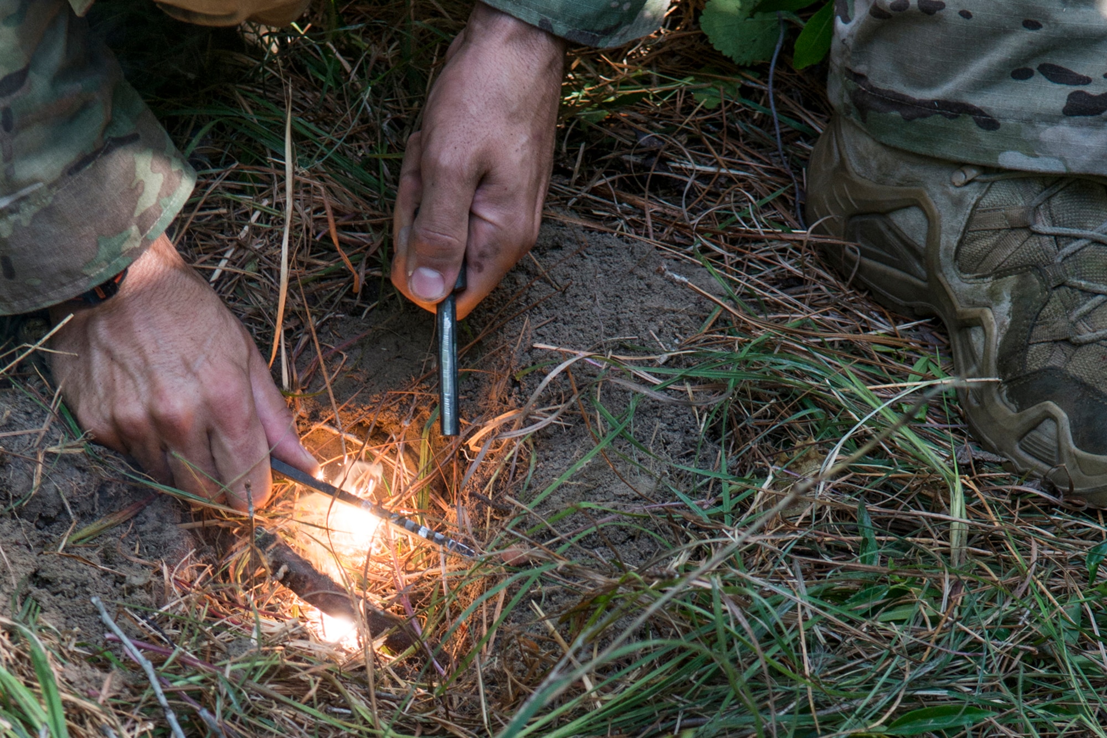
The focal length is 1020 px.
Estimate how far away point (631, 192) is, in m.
0.63
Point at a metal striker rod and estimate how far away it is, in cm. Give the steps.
Pixel: (373, 509)
Opposite edges: (269, 462), (475, 555)
Apparent size = sqrt((475 - 269)^2 + (555 - 462)^2) = 226 px
True size ≈ 11.5 cm
Depth = focal length * true size / apparent size = 1020 * 11.5 / 226 = 51.9 cm
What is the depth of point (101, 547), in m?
0.47
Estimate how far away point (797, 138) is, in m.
0.66
